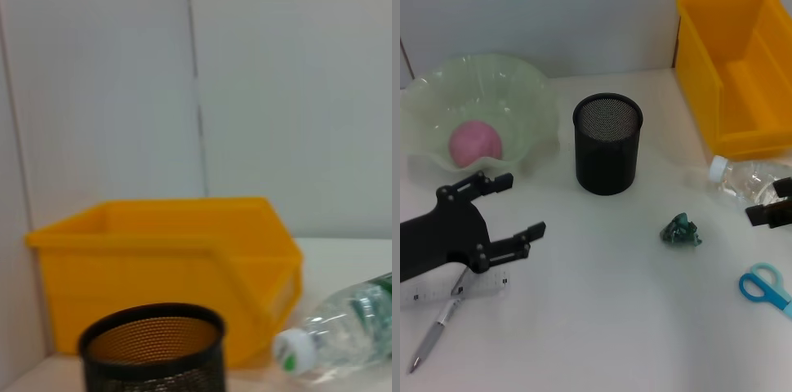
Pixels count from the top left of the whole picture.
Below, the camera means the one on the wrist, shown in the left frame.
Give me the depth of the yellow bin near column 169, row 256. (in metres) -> 0.475 metres
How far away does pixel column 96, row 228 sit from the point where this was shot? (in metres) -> 0.611 metres
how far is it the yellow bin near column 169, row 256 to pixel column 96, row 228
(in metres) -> 0.160 metres
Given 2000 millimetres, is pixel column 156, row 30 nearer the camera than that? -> Yes
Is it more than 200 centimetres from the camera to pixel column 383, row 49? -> No
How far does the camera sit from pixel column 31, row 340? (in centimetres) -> 53.2 centimetres
